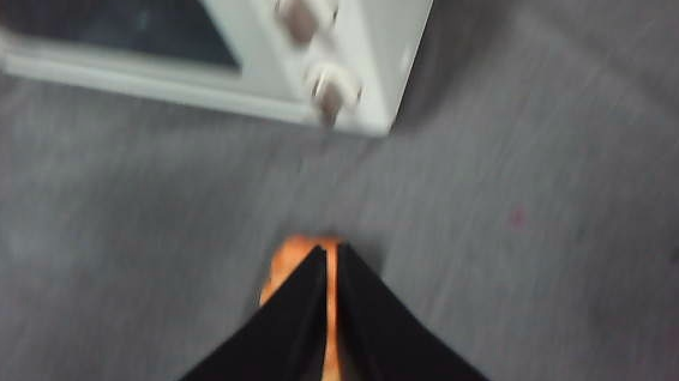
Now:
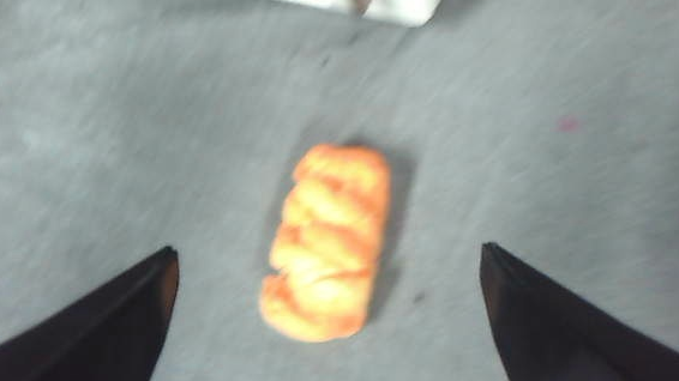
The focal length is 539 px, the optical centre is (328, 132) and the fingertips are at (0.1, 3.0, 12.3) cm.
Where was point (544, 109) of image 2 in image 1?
[494, 206]
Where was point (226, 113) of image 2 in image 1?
[206, 216]
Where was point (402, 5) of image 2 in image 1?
[365, 116]
